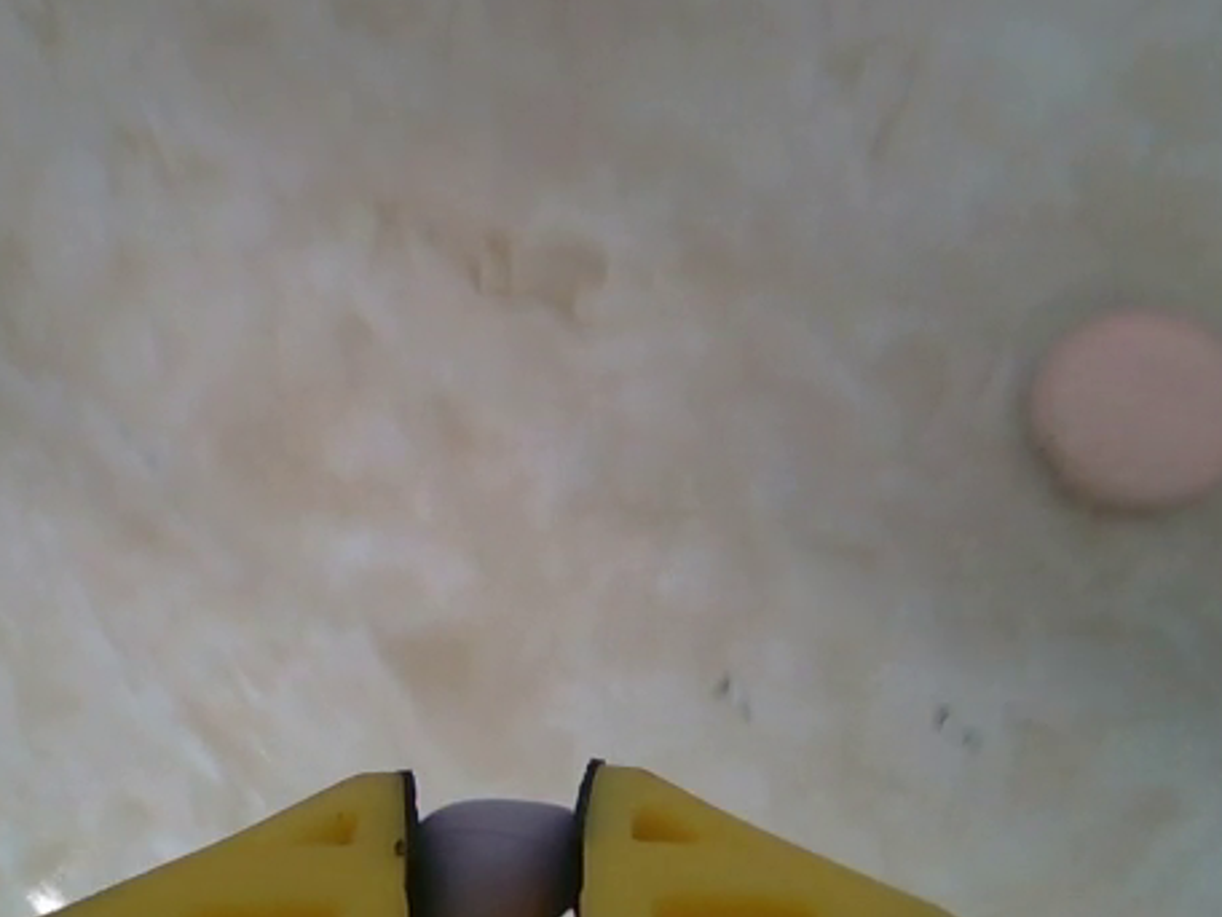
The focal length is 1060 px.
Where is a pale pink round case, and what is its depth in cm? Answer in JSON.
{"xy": [1142, 408], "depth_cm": 25.2}
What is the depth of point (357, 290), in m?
0.318
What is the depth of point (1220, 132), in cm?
28.6
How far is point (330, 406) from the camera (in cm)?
30.9
